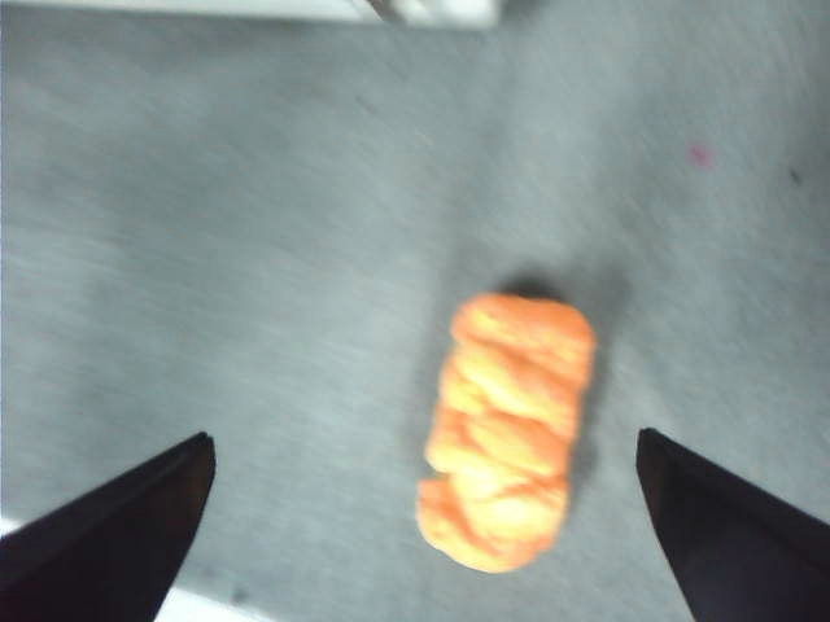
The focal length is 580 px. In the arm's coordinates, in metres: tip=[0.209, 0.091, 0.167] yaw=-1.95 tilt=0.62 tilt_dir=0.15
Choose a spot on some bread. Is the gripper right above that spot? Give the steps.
Bread: at (509, 428)
Going straight down, the gripper lands at: (517, 429)
Offset right in the image ≈ -0.004 m
Offset up in the image ≈ 0.001 m
Image right, in the arm's axes = (cos(yaw), sin(yaw)) = (cos(-1.95), sin(-1.95)) = (-0.370, -0.929)
Image up, in the arm's axes = (-sin(yaw), cos(yaw)) = (0.929, -0.370)
Move = offset right * image right + offset up * image up = -0.004 * (-0.370, -0.929) + 0.001 * (0.929, -0.370) = (0.002, 0.003) m
Goal = tip + move = (0.209, 0.091) + (0.002, 0.003) = (0.211, 0.094) m
Distance to move = sqrt(0.002^2 + 0.003^2) = 0.004 m
Lined up (within 0.02 m)? 0.004 < 0.02, so yes
